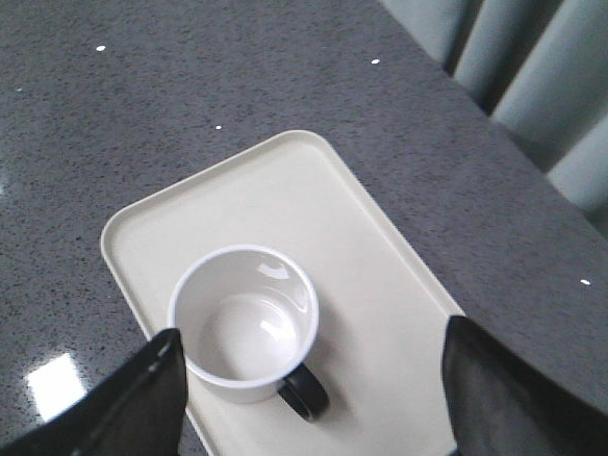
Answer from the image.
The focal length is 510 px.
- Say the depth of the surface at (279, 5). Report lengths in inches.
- 22.7 inches
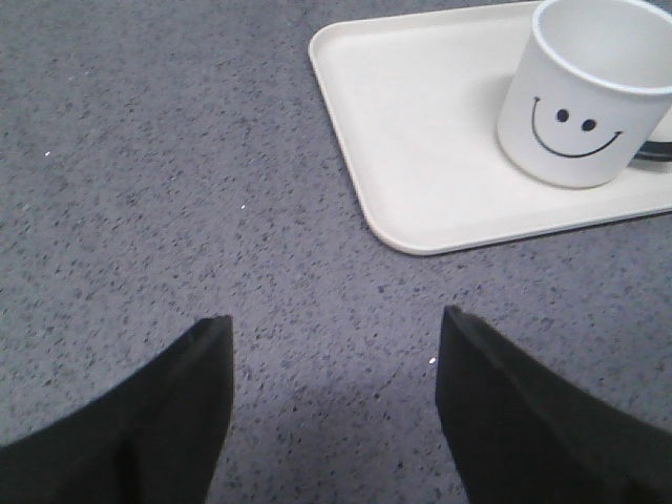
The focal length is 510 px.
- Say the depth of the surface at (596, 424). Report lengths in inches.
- 2.8 inches
